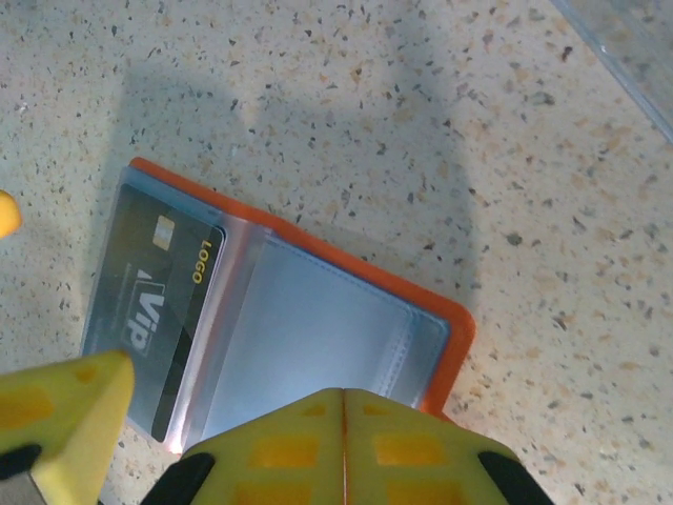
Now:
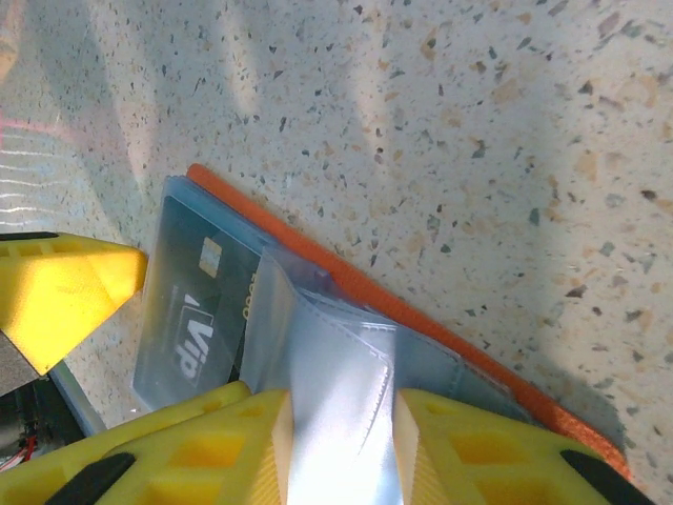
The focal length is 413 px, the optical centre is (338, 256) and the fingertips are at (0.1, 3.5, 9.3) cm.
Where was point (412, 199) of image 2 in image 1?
[333, 177]
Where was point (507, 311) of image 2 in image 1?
[388, 258]
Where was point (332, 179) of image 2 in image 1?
[272, 154]
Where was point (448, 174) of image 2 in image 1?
[359, 162]
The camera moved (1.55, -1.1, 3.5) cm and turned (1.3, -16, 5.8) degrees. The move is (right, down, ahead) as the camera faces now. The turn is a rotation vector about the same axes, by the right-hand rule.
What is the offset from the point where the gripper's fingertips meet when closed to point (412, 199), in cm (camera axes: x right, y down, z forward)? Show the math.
Same point in image 1: (333, 177)
Lens distortion: small
Without the rotation = (333, 177) rotated by (-1.3, 16, -5.8) degrees = (443, 179)
Parallax in x = 443 - 412 = 31 px
Pixels from centre = 443 - 338 = 105 px
Depth = (focal length × move right - pixels from centre × move ahead) / parallax = (413 × 1.55 - 105 × 3.5) / 31 = (640.15 - 367.5) / 31 = 272.65 / 31 = 8.8 cm
Right of the camera = (x - centre x) × depth / focal length = (412 - 338) × 8.8 / 413 = 1.6 cm
Down from the camera = (y - centre y) × depth / focal length = (199 - 256) × 8.8 / 413 = -1.2 cm
From the fingertips = (right, down, depth) - fingertips = (1.6, -1.2, 8.8) - (0.1, 3.5, 9.3) = (1.5, -4.7, -0.5) cm
Between the fingers? no
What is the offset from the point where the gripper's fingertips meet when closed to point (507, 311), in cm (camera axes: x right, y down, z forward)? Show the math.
Same point in image 1: (388, 258)
Lens distortion: small
Without the rotation = (388, 258) rotated by (-1.3, 16, -5.8) degrees = (513, 256)
Parallax in y = 256 - 311 = -55 px
Pixels from centre = 256 - 256 = 0 px
Depth = (focal length × move down - pixels from centre × move ahead) / parallax = (413 × (-1.1) - 0 × 3.5) / (-55) = (-454.3 - 0) / (-55) = -454.3 / (-55) = 8.3 cm
Right of the camera = (x - centre x) × depth / focal length = (507 - 338) × 8.3 / 413 = 3.4 cm
Down from the camera = (y - centre y) × depth / focal length = (311 - 256) × 8.3 / 413 = 1.1 cm
From the fingertips = (right, down, depth) - fingertips = (3.4, 1.1, 8.3) - (0.1, 3.5, 9.3) = (3.3, -2.4, -1.0) cm
Between the fingers? no
